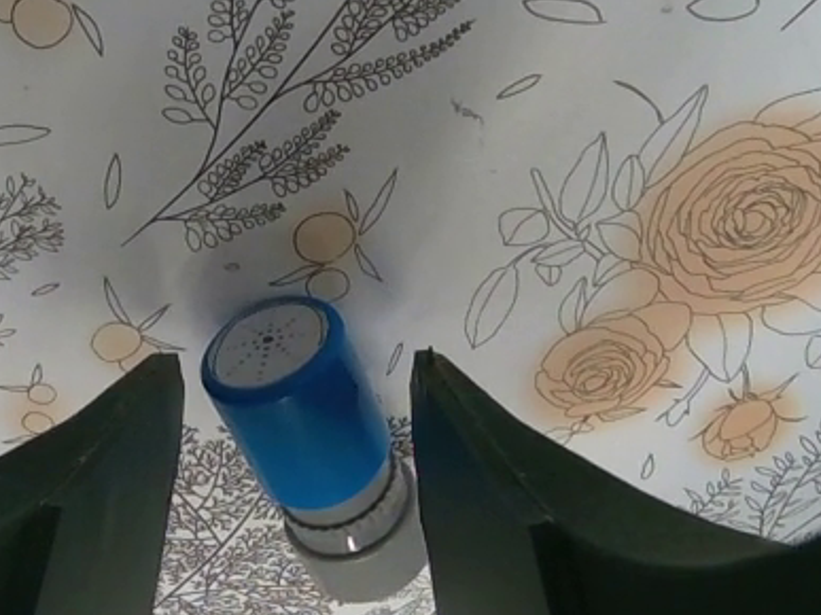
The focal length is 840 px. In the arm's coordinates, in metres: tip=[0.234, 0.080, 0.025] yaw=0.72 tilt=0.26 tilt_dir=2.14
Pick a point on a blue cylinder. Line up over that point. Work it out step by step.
Blue cylinder: at (285, 380)
Where the gripper would land: (294, 368)
Offset right in the picture ≈ -0.002 m
Offset up in the picture ≈ 0.006 m
Picture right, in the arm's axes = (cos(yaw), sin(yaw)) = (cos(0.72), sin(0.72)) = (0.752, 0.659)
Picture up, in the arm's axes = (-sin(yaw), cos(yaw)) = (-0.659, 0.752)
Move = offset right × picture right + offset up × picture up = -0.002 × (0.752, 0.659) + 0.006 × (-0.659, 0.752) = (-0.005, 0.003) m
New position = tip + move = (0.234, 0.080) + (-0.005, 0.003) = (0.229, 0.083) m
Length of the move = √((-0.005)² + 0.003²) = 0.006 m
Lined up already (within 0.02 m)? 0.006 < 0.02, so yes
